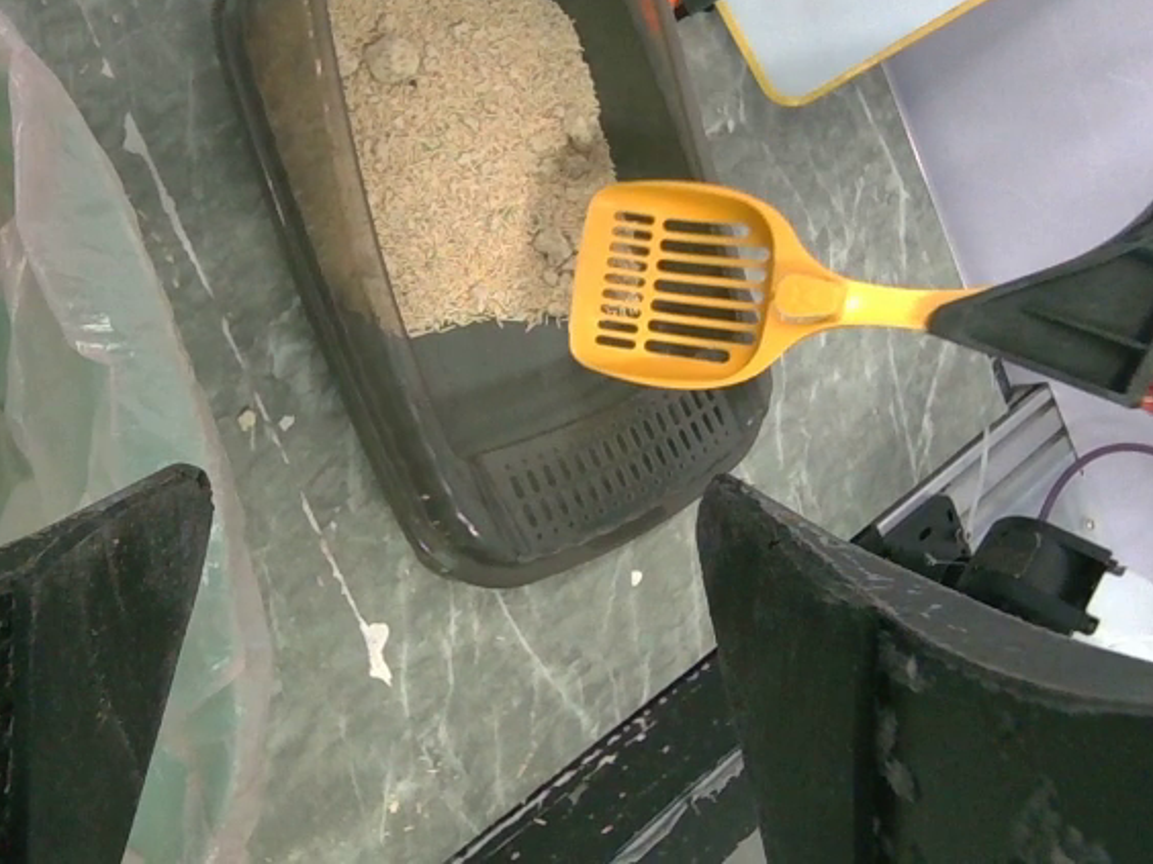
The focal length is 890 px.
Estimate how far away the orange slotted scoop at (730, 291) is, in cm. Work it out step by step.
Actual size ~ 17.3 cm
Edge pixels: (577, 270), (927, 320)
Size in pixels = sqrt((927 - 577)**2 + (320 - 270)**2) = 354 px
Depth = focal length * actual size / size in pixels = 890 * 17.3 / 354 = 43.5 cm
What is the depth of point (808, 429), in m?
0.65
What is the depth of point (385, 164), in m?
0.49
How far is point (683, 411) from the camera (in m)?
0.50
